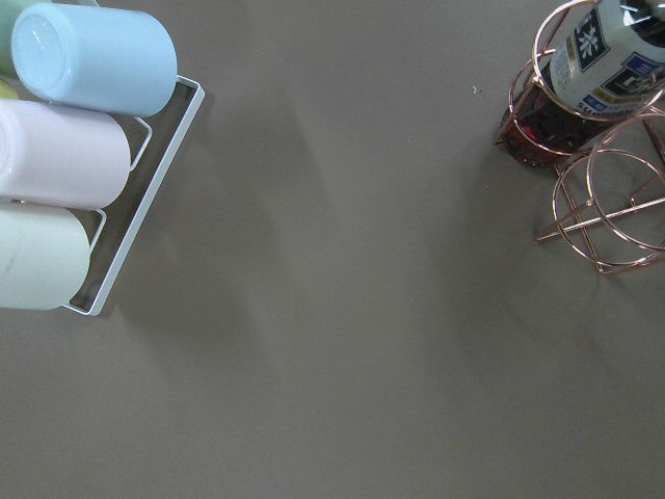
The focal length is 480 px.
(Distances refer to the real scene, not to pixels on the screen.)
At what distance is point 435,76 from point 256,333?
0.913 feet

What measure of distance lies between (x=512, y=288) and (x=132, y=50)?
0.335 m

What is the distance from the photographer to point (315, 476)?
0.384m

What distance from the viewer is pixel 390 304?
0.404 m

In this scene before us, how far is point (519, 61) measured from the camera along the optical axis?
433mm

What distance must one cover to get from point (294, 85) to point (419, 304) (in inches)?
9.01

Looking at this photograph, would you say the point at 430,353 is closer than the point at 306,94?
Yes

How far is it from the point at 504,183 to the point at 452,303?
0.113 m

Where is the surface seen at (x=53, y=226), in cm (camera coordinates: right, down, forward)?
(-18.7, -1.8, 32.4)

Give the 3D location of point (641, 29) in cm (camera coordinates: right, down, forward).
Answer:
(15.2, -11.0, 23.6)

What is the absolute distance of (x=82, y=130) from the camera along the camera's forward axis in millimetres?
322

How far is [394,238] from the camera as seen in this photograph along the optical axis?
41.3cm

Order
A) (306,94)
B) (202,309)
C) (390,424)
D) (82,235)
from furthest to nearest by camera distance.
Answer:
(306,94) → (202,309) → (390,424) → (82,235)

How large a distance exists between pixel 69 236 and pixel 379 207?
0.787 feet

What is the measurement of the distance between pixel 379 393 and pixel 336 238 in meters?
0.133

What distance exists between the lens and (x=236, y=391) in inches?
15.81

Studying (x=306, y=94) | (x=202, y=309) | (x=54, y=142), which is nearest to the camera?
(x=54, y=142)

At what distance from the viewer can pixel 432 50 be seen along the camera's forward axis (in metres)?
0.442

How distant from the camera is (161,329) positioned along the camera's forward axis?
0.417 metres

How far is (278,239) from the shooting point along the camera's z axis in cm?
42.2

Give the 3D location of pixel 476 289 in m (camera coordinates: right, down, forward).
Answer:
(0.119, 0.031, 0.400)

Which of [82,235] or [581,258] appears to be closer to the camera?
[82,235]

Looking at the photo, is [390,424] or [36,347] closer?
[390,424]
